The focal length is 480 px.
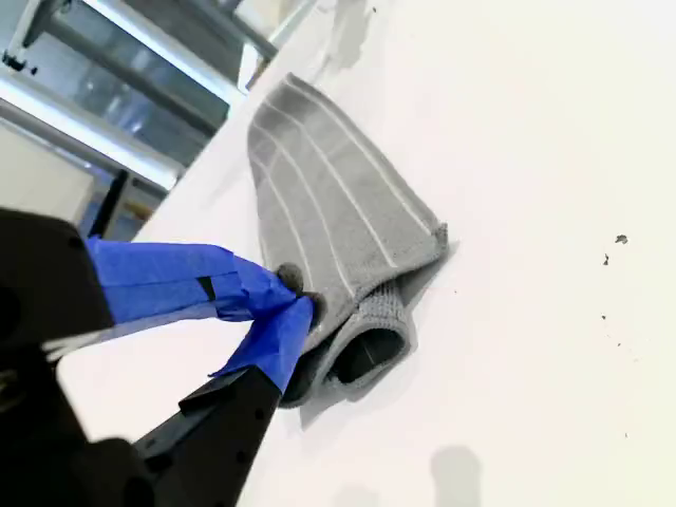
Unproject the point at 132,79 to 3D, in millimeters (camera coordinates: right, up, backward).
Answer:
(-994, 821, -2270)

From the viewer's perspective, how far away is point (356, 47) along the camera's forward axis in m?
0.420

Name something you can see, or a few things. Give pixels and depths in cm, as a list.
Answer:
- towel [338, 200]: 28.7 cm
- tabletop [528, 210]: 19.6 cm

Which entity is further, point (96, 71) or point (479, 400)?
point (96, 71)

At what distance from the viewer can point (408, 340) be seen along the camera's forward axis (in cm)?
21.0

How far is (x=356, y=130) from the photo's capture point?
1.095 ft

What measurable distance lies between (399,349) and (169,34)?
7.937 feet

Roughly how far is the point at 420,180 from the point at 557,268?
10.3 centimetres

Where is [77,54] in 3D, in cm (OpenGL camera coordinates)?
(-118.1, 88.6, -213.3)

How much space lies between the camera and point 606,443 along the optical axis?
0.451 ft

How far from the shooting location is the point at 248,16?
212.1 cm

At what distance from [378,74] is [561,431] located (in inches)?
11.23

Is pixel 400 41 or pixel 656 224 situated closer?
pixel 656 224

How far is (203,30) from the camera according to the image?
2301mm

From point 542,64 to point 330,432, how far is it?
0.199 metres

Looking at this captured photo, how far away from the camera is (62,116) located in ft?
6.599

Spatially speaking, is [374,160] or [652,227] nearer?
[652,227]

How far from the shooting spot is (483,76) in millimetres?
255
